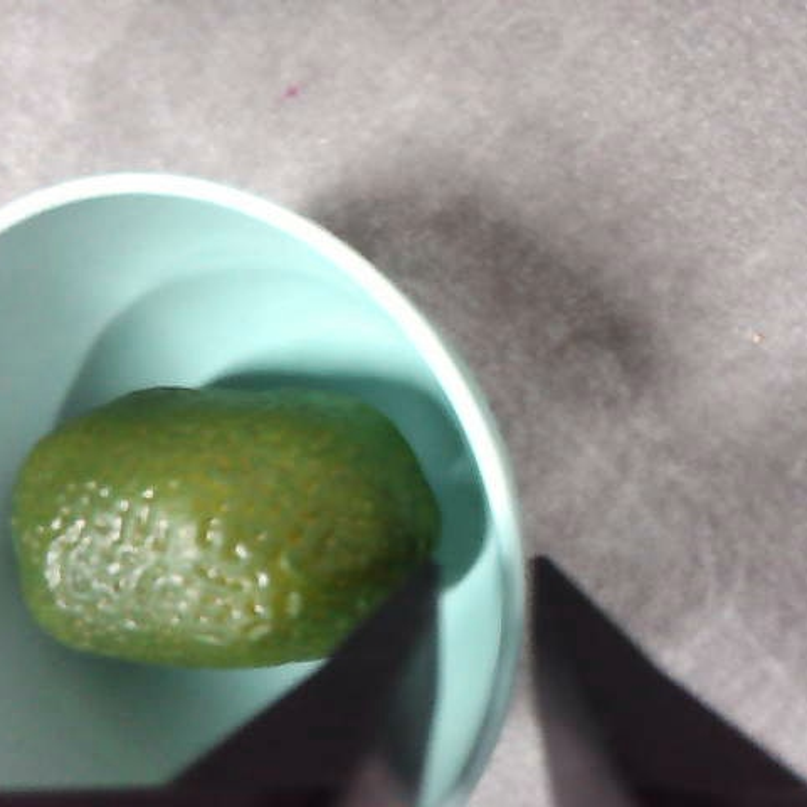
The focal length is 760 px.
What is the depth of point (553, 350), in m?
0.156
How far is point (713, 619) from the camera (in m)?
0.153
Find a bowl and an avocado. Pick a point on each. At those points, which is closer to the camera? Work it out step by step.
Bowl: at (105, 286), depth ~ 14.0 cm
Avocado: at (202, 528), depth ~ 11.8 cm
Depths: 11.8 < 14.0
Closer to the camera: avocado
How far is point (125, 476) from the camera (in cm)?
12.3
